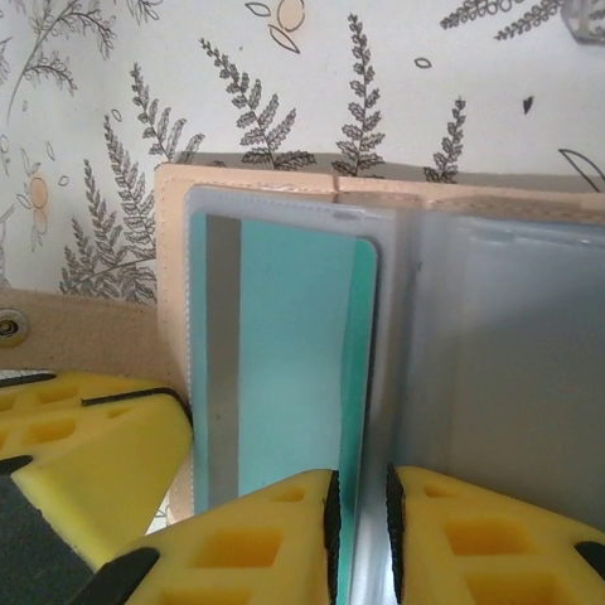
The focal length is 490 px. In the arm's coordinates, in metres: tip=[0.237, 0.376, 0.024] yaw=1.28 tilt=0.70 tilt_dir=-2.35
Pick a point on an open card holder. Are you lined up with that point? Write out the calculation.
Open card holder: at (582, 203)
Where the gripper would land if lowered straight down: (373, 484)
Offset right in the image ~ 0.035 m
Offset up in the image ~ 0.052 m
Image right, in the arm's axes = (cos(yaw), sin(yaw)) = (cos(1.28), sin(1.28)) = (0.287, 0.958)
Image up, in the arm's axes = (-sin(yaw), cos(yaw)) = (-0.958, 0.287)
Move = offset right * image right + offset up * image up = 0.035 * (0.287, 0.958) + 0.052 * (-0.958, 0.287) = (-0.040, 0.048) m
Goal = tip + move = (0.237, 0.376) + (-0.040, 0.048) = (0.197, 0.424) m
Length of the move = sqrt((-0.040)**2 + 0.048**2) = 0.062 m
Lined up (within 0.02 m)? 0.062 >= 0.02, so no
